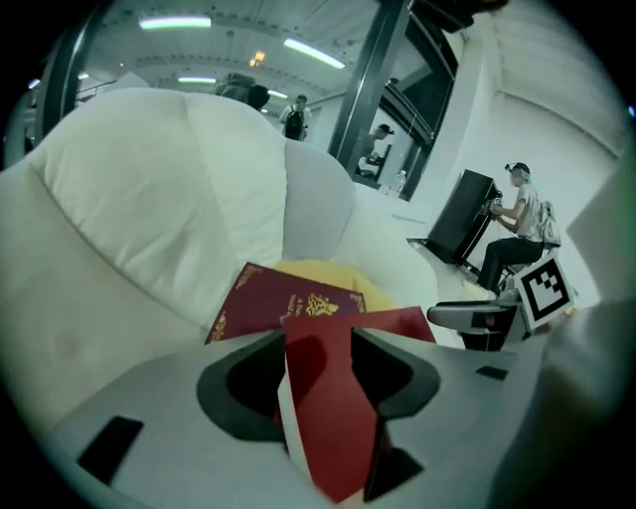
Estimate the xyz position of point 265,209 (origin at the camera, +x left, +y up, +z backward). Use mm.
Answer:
(103, 95, -277)

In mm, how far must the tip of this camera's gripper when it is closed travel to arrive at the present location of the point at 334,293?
145

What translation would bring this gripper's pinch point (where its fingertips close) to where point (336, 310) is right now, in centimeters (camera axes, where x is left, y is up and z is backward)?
(-2.0, -3.2, -12.1)

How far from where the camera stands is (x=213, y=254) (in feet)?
0.628

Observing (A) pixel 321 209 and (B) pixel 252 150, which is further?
(A) pixel 321 209

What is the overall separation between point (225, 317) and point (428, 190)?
1.742m

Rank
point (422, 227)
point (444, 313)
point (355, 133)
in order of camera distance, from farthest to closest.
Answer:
point (422, 227), point (355, 133), point (444, 313)

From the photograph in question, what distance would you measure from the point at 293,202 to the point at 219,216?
17.2cm

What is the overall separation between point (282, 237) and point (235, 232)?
0.119 m

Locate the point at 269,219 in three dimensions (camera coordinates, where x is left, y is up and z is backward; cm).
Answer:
(9.9, 7.8, -29.2)

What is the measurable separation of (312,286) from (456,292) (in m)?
1.353

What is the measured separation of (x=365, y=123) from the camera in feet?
2.184

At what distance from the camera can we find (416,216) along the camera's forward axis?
47.68 inches

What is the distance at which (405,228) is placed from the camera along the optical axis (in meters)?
1.194

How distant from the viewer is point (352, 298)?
26.0cm

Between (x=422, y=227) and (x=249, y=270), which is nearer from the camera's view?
(x=249, y=270)

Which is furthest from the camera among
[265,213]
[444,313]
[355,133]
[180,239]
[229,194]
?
[355,133]

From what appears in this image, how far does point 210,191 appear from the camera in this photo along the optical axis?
0.594 ft

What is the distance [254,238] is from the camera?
273 mm

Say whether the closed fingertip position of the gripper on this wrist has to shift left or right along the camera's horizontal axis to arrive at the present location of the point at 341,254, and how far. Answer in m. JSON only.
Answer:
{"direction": "right", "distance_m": 0.054}

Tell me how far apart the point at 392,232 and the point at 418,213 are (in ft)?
4.069

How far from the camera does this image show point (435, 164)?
107.3 centimetres

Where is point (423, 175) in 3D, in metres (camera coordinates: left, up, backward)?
(-1.038, 0.811, -1.193)

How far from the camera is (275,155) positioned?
0.282 m

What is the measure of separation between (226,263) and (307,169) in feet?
0.934

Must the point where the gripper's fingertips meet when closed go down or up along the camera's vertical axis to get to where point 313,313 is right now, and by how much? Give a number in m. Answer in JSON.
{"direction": "down", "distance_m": 0.029}

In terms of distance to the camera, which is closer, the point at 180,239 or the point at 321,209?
the point at 180,239
